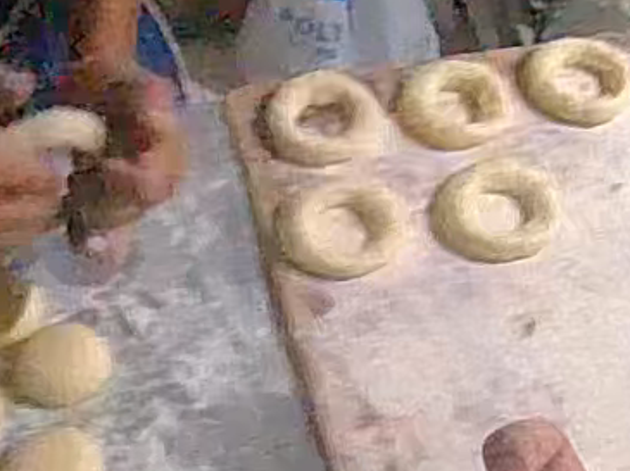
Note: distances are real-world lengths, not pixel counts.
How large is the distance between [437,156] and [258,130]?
12.7 cm

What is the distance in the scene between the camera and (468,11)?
1.905 meters

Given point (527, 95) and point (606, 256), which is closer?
point (606, 256)

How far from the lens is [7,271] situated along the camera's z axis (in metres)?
0.640

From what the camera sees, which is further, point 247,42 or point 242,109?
point 247,42

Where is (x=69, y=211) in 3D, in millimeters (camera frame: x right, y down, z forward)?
(-135, -13, 571)

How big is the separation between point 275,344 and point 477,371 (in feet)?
0.421

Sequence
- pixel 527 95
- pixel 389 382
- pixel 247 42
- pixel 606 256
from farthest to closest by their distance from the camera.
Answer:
pixel 247 42 > pixel 527 95 > pixel 606 256 > pixel 389 382

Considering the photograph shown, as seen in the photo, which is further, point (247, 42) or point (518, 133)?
point (247, 42)

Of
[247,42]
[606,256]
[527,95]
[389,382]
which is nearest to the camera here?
[389,382]

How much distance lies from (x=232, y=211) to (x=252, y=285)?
0.195ft

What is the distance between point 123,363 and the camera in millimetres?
637

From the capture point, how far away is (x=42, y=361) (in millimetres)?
631

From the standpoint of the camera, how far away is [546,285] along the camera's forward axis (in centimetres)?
68.3

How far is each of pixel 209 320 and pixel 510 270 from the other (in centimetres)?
20.2

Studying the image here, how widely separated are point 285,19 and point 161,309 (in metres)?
1.276

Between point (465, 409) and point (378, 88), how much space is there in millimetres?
255

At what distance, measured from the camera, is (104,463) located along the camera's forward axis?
595mm

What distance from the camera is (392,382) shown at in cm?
63.3

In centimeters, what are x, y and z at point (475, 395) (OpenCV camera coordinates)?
(9.9, 10.0, 63.7)

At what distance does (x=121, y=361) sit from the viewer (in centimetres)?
63.7

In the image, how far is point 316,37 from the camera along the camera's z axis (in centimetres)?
187.5

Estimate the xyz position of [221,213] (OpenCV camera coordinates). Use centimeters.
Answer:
(-6.3, -1.5, 70.5)
